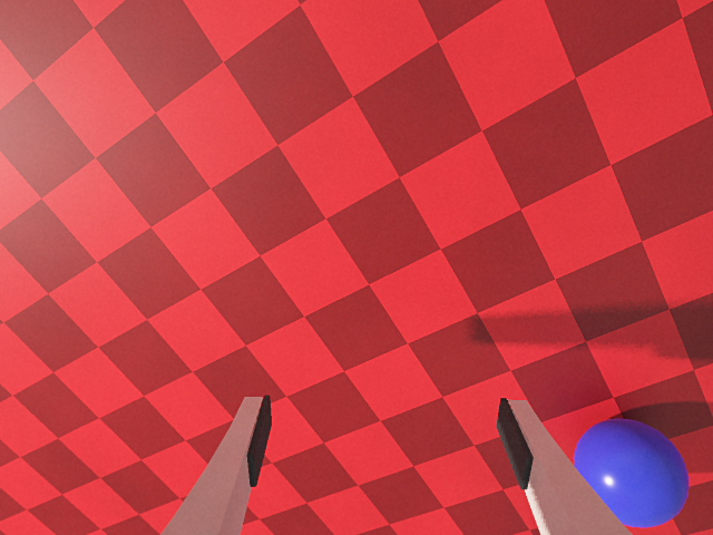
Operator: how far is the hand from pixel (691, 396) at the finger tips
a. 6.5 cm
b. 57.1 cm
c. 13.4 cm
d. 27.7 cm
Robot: c
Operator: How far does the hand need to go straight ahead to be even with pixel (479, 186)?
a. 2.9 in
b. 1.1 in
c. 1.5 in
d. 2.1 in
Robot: c
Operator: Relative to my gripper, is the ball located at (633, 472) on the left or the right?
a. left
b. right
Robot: b
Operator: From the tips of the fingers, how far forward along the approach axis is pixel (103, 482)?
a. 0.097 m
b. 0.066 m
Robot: b
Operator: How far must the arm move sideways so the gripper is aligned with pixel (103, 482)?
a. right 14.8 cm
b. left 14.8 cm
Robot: b
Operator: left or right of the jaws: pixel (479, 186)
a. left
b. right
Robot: b
